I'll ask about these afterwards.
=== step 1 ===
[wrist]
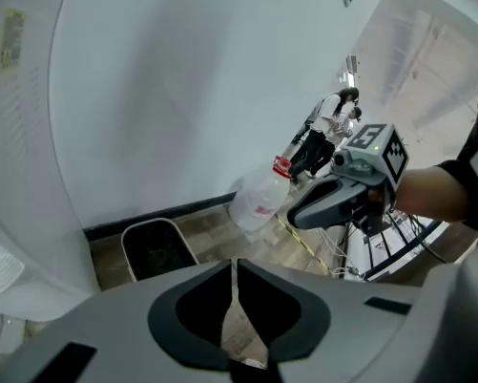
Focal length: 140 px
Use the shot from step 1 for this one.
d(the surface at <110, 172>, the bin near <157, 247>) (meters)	0.312
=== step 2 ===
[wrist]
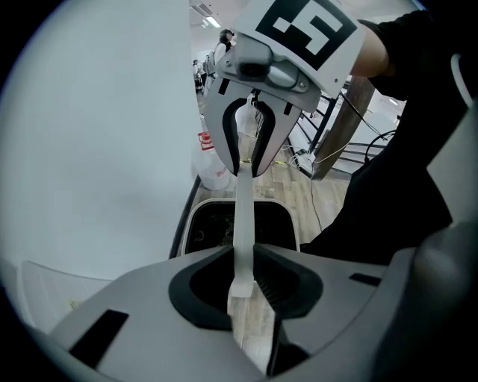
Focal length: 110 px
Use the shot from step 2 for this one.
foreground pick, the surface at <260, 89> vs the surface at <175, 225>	surface at <260, 89>
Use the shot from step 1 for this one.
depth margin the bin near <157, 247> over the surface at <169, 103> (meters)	0.137
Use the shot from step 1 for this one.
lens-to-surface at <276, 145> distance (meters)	0.924
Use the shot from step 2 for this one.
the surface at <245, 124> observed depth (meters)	1.962
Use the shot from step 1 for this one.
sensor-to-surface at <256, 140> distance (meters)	0.733
